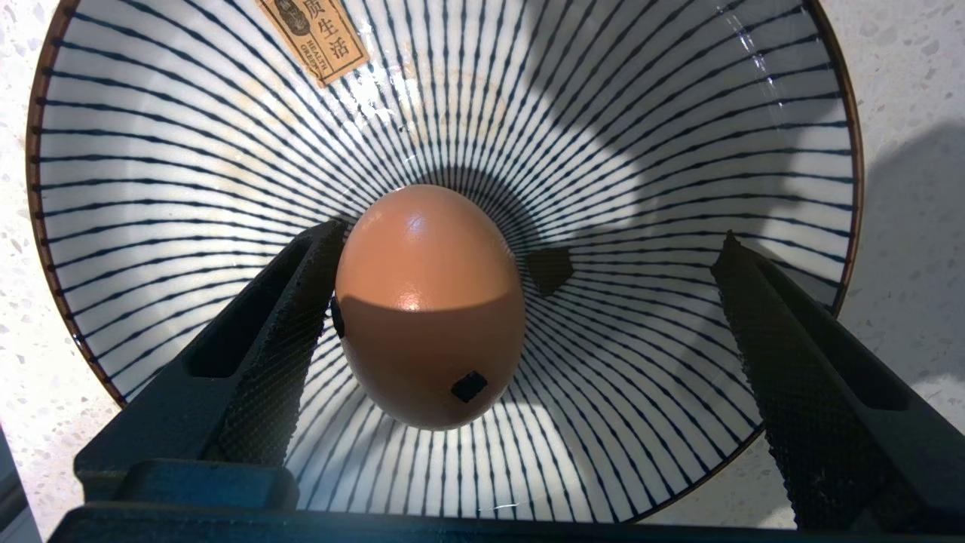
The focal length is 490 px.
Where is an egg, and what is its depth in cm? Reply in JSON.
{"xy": [430, 305], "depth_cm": 9.4}
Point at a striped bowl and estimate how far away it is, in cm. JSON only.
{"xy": [189, 151], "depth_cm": 11.7}
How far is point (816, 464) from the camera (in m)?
0.086
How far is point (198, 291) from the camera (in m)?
0.132
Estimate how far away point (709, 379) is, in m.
0.139
